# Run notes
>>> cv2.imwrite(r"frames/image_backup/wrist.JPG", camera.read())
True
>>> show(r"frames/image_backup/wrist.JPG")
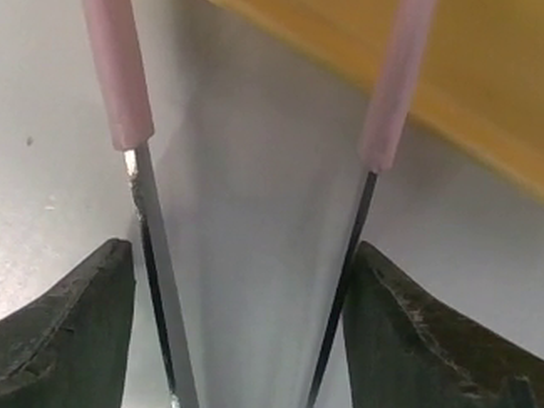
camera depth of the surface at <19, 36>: 147 mm
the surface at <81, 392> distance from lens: 99 mm
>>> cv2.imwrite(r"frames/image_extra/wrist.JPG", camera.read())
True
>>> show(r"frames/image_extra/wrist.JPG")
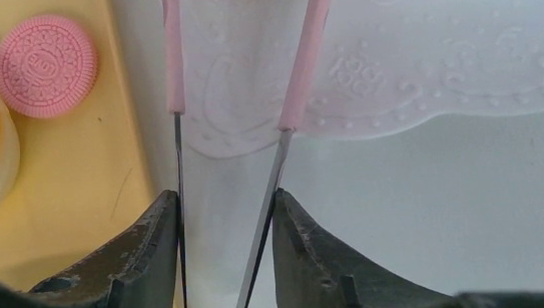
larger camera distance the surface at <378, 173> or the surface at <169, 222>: the surface at <378, 173>
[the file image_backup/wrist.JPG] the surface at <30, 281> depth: 154 mm
